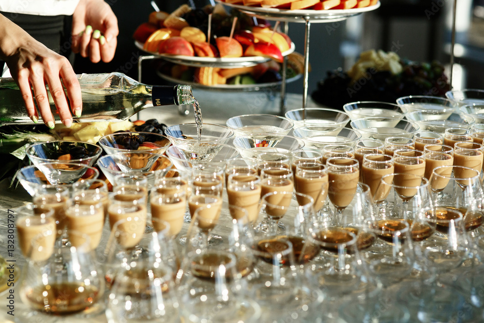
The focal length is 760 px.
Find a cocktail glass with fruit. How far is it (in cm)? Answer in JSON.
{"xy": [64, 152], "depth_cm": 106.1}
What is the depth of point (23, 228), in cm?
85.4
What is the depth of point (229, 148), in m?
1.099
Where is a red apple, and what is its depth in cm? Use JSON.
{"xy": [264, 51], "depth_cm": 138.0}
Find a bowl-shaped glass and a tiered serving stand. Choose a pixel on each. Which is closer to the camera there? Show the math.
Bowl-shaped glass: at (54, 174), depth ≈ 100.8 cm
Tiered serving stand: at (213, 64), depth ≈ 135.8 cm
Depths: 100.8 < 135.8
Closer: bowl-shaped glass
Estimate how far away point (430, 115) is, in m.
1.292
